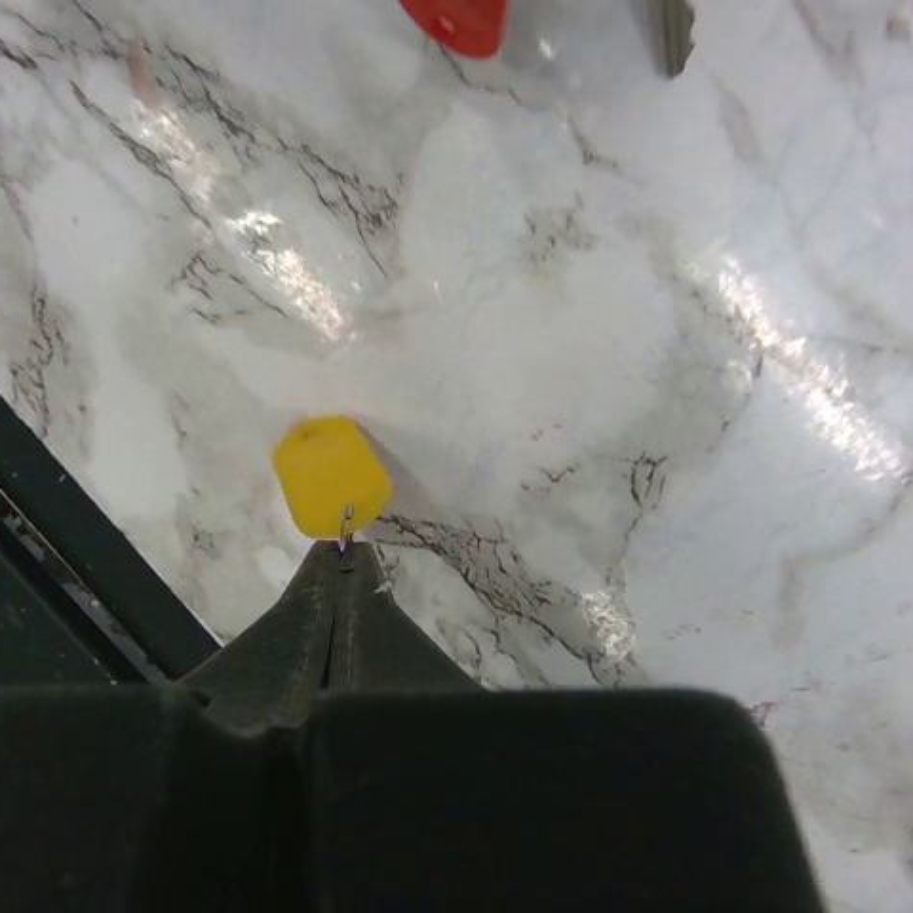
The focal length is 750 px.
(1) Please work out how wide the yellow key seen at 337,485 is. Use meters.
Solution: 0.023 m
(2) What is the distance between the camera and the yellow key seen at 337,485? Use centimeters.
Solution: 17.1 cm
